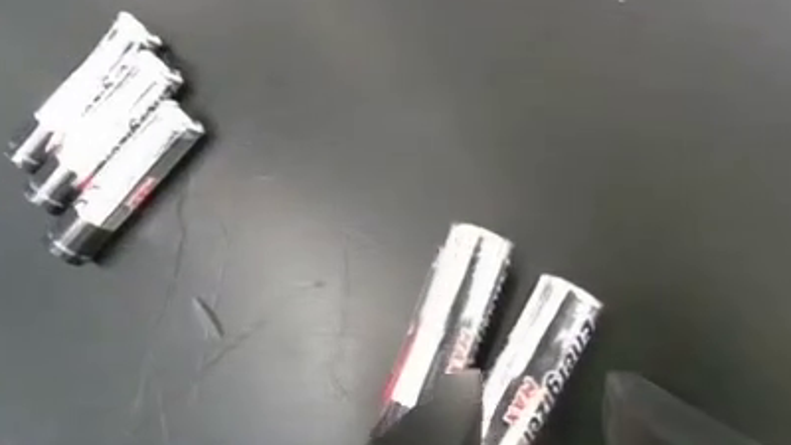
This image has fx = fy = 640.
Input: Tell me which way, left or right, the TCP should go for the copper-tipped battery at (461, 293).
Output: left
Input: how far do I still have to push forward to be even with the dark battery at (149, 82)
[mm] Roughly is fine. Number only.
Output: 61
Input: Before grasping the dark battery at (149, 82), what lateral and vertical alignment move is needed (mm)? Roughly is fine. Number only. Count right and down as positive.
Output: [-90, -51]
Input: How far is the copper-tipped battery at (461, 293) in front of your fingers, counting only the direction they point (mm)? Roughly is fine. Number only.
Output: 26
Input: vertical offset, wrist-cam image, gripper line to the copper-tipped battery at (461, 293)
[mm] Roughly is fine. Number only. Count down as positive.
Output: -11
